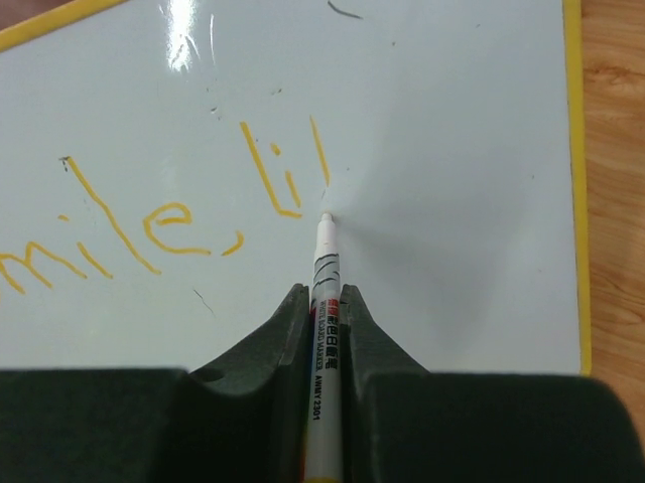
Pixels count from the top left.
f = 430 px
**Question:** I'd like the distance from the camera to the marker located at (326, 292).
a. 13 cm b. 34 cm c. 8 cm d. 21 cm
**Answer:** a. 13 cm

**Question:** Estimate how far the whiteboard located at (446, 201) lies from the marker located at (326, 292) in the physical scene.
a. 8 cm b. 14 cm
**Answer:** a. 8 cm

**Question:** Report the point-to-point distance between the surface at (142, 49) and the surface at (249, 78).
a. 3 cm b. 4 cm
**Answer:** b. 4 cm

**Question:** Which of the surface at (249, 78) and the surface at (86, 257) is at the greater distance from the camera?
a. the surface at (86, 257) b. the surface at (249, 78)
**Answer:** a. the surface at (86, 257)

**Question:** How far is the whiteboard located at (446, 201) from me, looking through this camera?
a. 73 cm b. 46 cm c. 29 cm d. 18 cm
**Answer:** d. 18 cm

